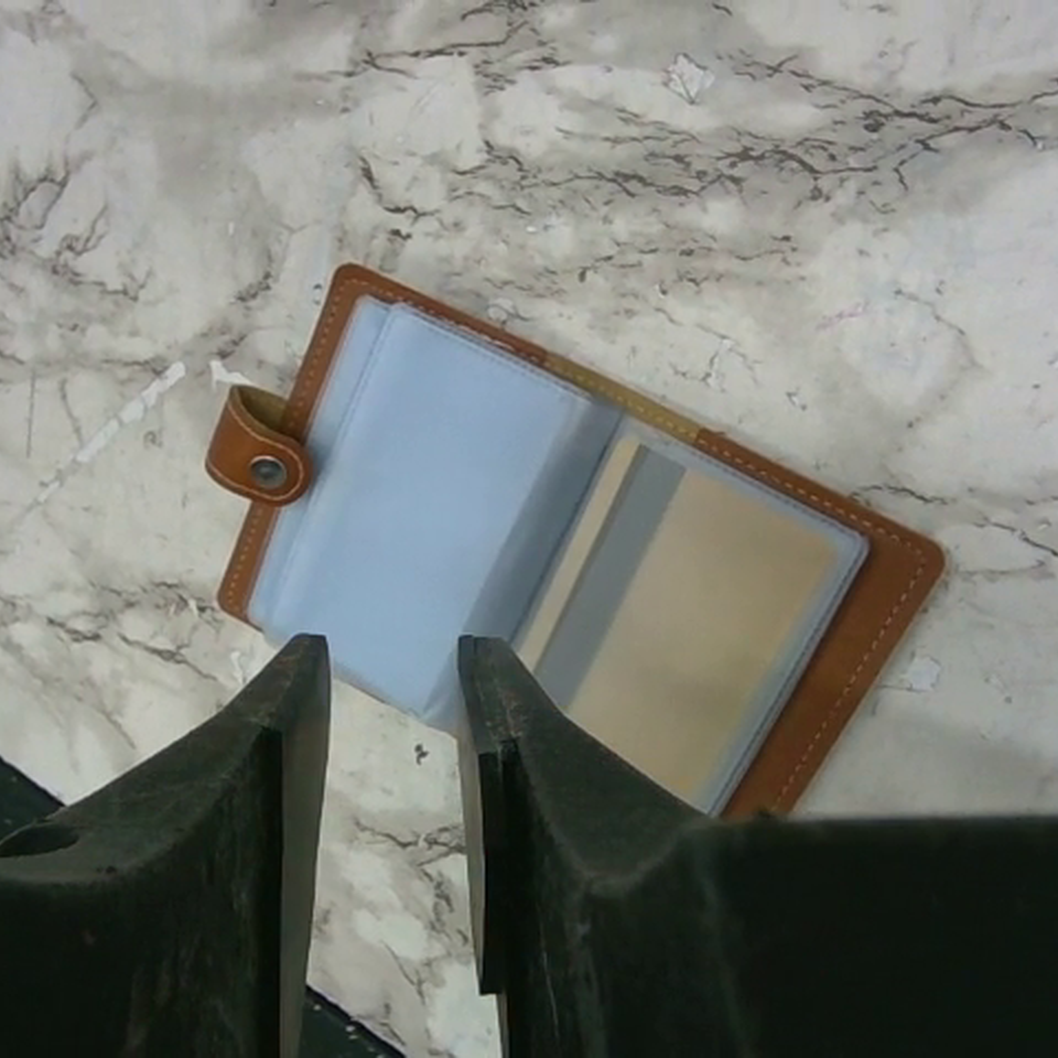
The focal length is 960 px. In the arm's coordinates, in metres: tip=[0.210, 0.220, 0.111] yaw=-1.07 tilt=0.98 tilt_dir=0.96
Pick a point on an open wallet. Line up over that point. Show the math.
Open wallet: at (470, 508)
Spot straight below the gripper: (618, 599)
Error right in the image: about -0.036 m
Error up in the image: about 0.021 m
Image right, in the arm's axes = (cos(yaw), sin(yaw)) = (cos(-1.07), sin(-1.07)) = (0.480, -0.877)
Image up, in the arm's axes = (-sin(yaw), cos(yaw)) = (0.877, 0.480)
Move = error right * image right + error up * image up = -0.036 * (0.480, -0.877) + 0.021 * (0.877, 0.480) = (0.001, 0.042) m
New position = tip + move = (0.210, 0.220) + (0.001, 0.042) = (0.211, 0.262) m
Length of the move = sqrt(0.001^2 + 0.042^2) = 0.042 m
Lined up to begin with (within 0.02 m)? 0.042 >= 0.02, so no
